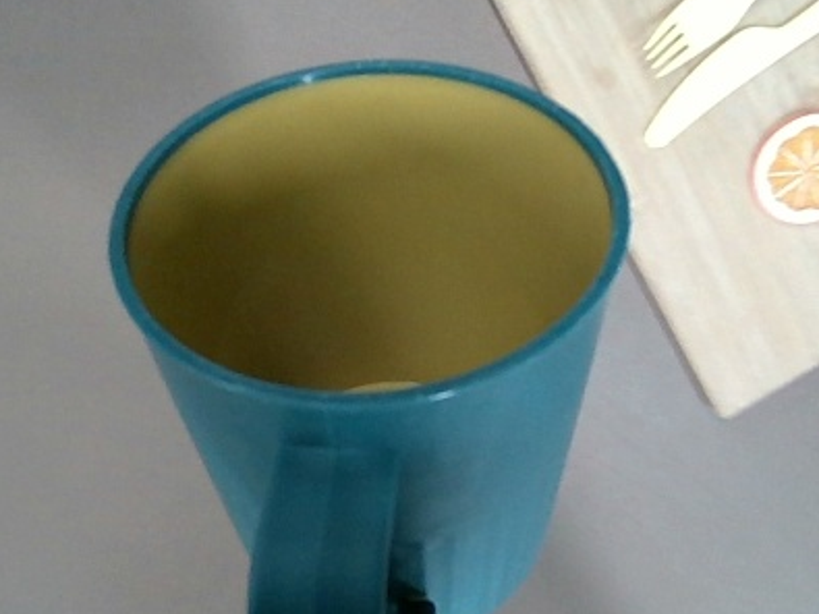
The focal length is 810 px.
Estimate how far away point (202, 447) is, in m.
0.143
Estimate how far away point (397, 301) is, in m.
0.187
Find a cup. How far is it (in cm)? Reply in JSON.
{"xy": [368, 252], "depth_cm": 17.7}
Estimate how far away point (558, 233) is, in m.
0.150
